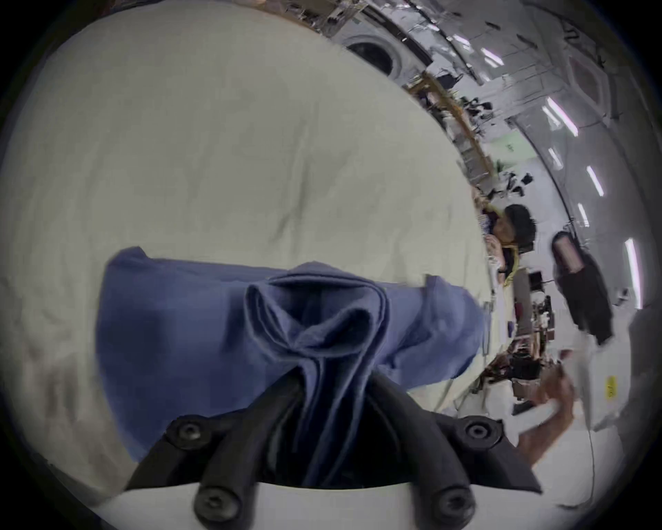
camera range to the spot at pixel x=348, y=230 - 8.0 in
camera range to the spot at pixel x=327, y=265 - 6.9 in
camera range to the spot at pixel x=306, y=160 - 7.5 in
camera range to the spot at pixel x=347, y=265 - 7.5 in
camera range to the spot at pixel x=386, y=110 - 15.0 in
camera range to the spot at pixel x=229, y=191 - 5.4 in
